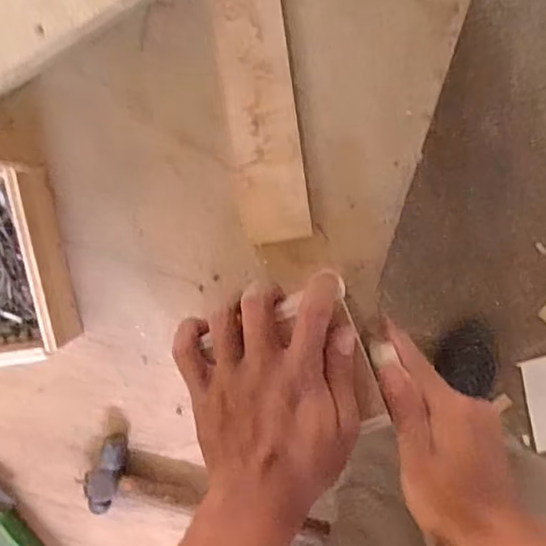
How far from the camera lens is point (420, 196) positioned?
116.1 centimetres

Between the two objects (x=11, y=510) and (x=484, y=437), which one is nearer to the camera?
(x=484, y=437)

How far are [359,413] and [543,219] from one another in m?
0.912

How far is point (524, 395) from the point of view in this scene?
117.5 cm

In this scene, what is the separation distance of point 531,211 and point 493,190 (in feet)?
0.278

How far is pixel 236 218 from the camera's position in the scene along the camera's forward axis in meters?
0.427

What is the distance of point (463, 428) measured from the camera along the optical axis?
0.378 meters

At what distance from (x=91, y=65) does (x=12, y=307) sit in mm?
173

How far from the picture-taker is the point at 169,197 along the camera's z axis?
0.430 metres

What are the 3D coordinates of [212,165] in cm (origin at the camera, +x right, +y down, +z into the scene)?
(-4.2, -7.4, 42.2)

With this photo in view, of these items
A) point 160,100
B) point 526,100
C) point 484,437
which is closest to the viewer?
point 484,437

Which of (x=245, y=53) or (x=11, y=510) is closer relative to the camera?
(x=245, y=53)

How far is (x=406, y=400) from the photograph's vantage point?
382 millimetres

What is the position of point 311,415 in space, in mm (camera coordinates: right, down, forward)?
(24, 86, 359)

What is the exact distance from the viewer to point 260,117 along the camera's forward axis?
40.7cm

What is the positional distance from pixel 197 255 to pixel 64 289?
99mm

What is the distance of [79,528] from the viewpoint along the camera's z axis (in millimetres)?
479

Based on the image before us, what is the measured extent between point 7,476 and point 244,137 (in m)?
0.314

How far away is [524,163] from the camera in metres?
1.130

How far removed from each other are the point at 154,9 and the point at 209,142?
0.285 ft

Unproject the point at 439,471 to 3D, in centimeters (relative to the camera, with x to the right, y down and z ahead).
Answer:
(10.4, 12.4, 36.3)

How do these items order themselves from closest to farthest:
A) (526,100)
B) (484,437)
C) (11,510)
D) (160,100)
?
(484,437), (160,100), (11,510), (526,100)

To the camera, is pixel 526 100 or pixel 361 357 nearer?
pixel 361 357
